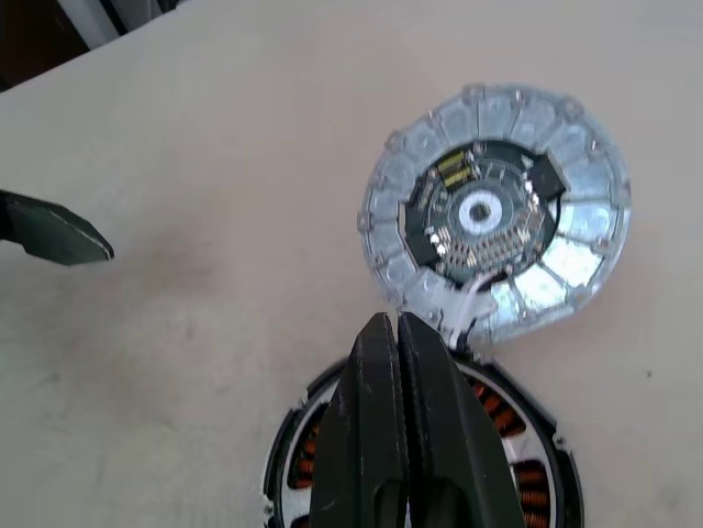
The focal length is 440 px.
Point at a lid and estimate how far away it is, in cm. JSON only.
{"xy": [494, 219], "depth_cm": 14.5}
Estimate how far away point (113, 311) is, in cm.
23.5
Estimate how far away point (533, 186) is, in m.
0.139
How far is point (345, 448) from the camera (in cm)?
6.5
